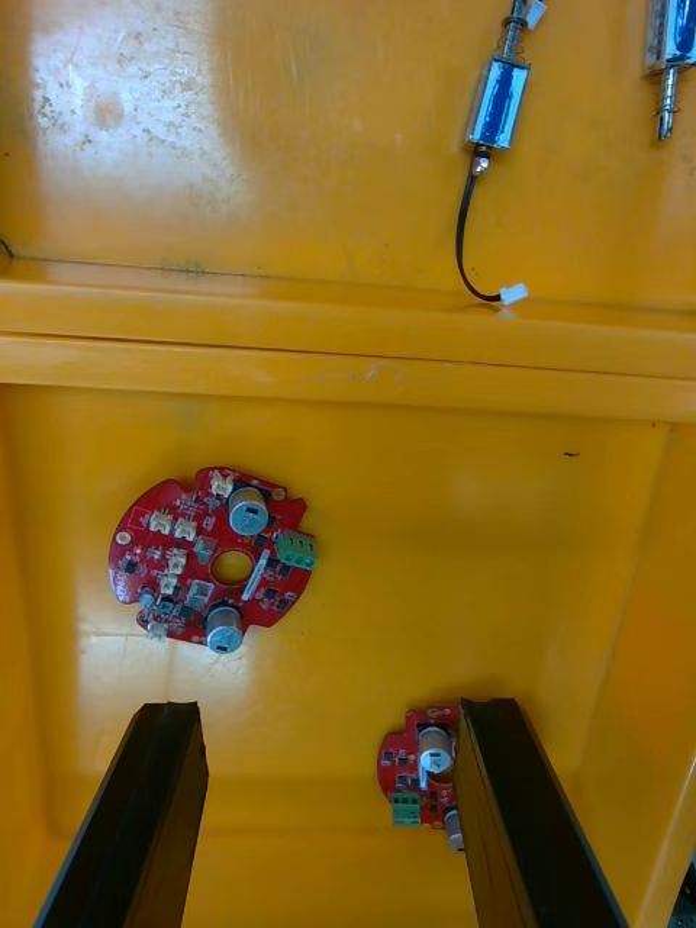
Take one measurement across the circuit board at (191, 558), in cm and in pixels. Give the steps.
Actual span ≈ 9.1 cm
Endpoints: (108, 572), (310, 539)
Apparent span = √((310 − 108)² + (572 − 539)²) = 205 px
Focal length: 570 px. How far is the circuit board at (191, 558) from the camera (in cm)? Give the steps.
Depth = focal length × actual span / apparent span = 570 × 9.1 / 205 = 25.3 cm
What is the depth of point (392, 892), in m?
0.317
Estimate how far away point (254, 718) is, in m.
0.303
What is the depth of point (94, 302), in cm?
17.0
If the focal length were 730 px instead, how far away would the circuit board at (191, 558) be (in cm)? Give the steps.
Depth = focal length × actual span / apparent span = 730 × 9.1 / 205 = 32.4 cm
